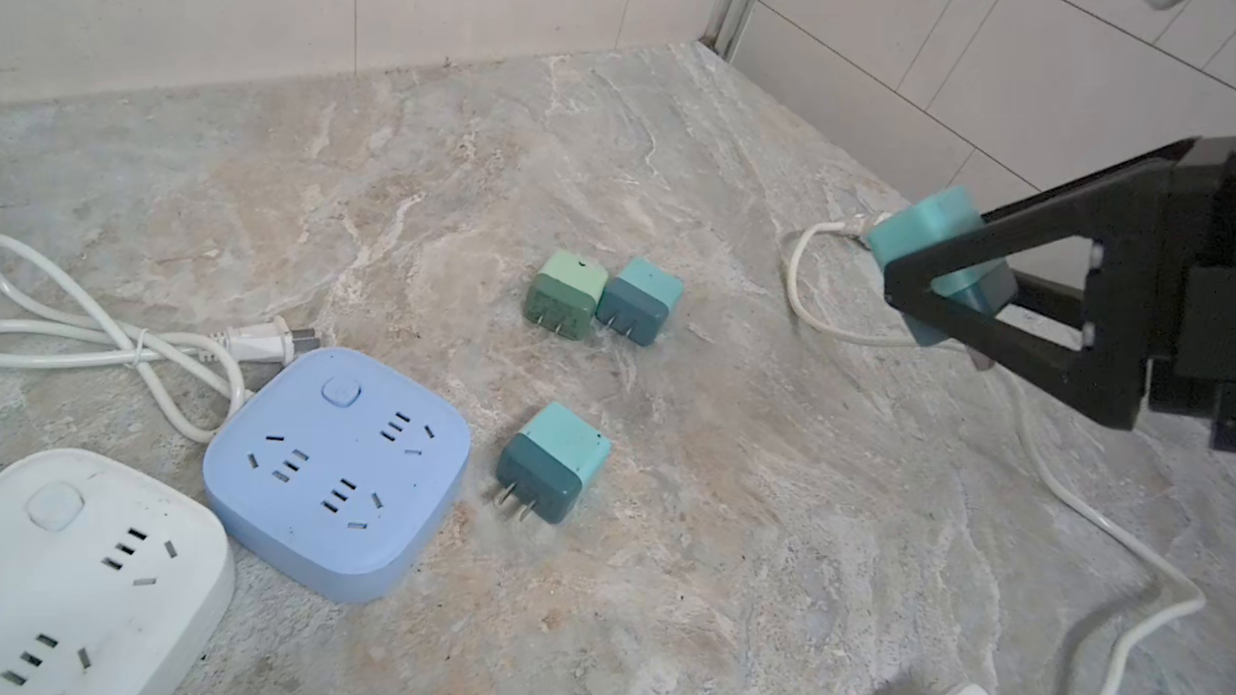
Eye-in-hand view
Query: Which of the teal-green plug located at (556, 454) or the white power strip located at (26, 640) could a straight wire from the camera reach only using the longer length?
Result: the teal-green plug
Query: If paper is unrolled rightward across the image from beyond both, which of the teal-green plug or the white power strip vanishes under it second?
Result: the teal-green plug
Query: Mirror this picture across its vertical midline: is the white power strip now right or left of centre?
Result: right
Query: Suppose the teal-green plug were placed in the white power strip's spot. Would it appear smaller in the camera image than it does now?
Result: no
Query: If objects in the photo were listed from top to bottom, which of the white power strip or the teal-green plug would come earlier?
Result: the teal-green plug
